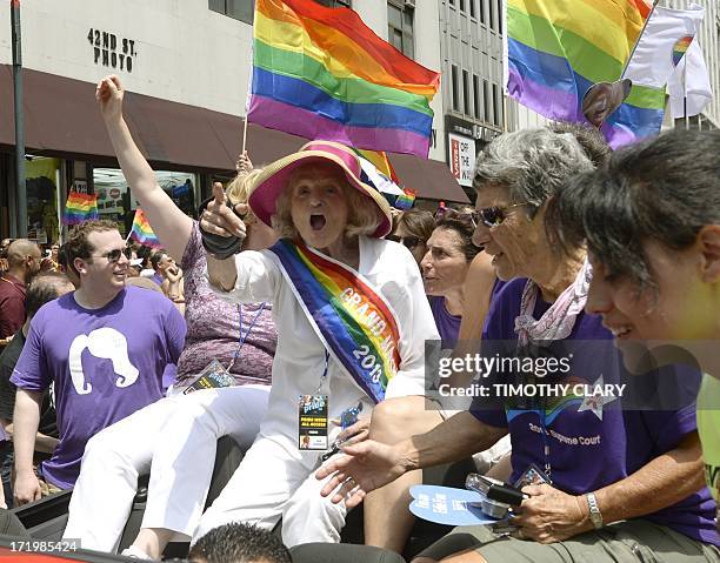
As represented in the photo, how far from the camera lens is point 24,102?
13.8 metres

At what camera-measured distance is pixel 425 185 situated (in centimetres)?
2627

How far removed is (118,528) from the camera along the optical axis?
3445 millimetres

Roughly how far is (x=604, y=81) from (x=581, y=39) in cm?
36

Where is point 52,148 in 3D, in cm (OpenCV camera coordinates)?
(-431, -186, 1367)

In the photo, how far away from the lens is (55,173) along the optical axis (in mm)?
15961

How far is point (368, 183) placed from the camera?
4121mm

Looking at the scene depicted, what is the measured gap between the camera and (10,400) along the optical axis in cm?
538

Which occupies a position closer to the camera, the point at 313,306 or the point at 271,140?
the point at 313,306

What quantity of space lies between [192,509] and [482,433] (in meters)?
1.08

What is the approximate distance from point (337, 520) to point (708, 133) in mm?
1931

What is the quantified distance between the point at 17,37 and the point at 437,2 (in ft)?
75.2

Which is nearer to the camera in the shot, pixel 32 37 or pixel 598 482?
pixel 598 482

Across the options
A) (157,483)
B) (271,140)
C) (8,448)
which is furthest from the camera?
(271,140)

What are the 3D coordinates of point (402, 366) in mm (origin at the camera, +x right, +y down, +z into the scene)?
(162, 319, 3680)

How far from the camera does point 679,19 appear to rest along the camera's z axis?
26.0 feet

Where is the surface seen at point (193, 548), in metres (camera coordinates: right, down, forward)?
(-0.43, 0.69, 2.51)

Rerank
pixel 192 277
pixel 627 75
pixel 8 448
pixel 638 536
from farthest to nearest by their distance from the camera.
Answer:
pixel 627 75 → pixel 8 448 → pixel 192 277 → pixel 638 536

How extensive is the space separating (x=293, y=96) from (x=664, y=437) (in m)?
3.98

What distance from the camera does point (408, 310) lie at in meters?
3.72

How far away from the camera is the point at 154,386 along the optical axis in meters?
4.78

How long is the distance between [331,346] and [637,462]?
1.27 m

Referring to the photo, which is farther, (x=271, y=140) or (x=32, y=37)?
(x=271, y=140)
